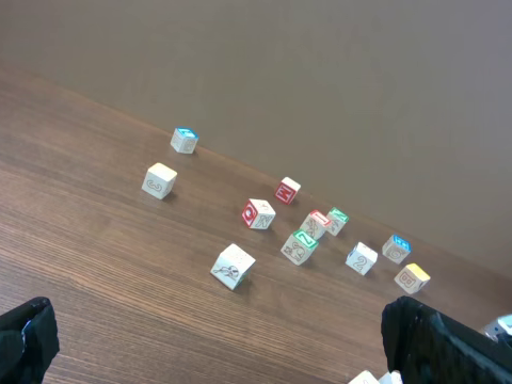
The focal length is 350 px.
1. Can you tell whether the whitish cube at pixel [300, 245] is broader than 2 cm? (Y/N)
Y
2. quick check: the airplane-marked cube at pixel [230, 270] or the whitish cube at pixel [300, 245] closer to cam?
The airplane-marked cube
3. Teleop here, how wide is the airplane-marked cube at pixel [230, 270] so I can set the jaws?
~3.2 cm
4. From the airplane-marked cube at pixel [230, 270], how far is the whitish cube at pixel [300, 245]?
~12.4 cm
